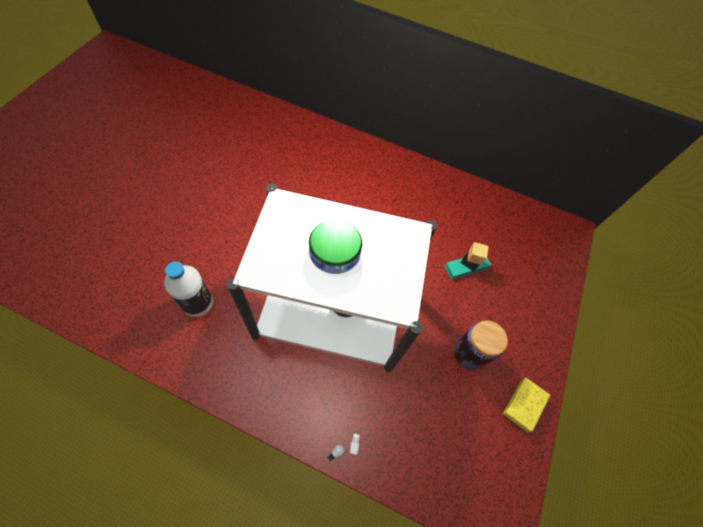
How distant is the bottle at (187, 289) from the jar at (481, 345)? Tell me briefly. Roughly 0.555 metres.
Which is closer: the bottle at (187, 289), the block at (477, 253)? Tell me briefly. The nearer one is the bottle.
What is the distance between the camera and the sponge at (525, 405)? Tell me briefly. Roughly 0.786 metres from the viewpoint.
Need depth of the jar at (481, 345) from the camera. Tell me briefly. The camera is 0.742 metres from the jar at (481, 345).
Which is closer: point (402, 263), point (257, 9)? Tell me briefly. It's point (402, 263).
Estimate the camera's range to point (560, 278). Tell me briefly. Close to 0.957 metres.
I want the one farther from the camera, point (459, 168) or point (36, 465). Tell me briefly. Point (36, 465) sits farther back.
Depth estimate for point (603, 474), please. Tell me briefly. Looks like 1.529 metres.
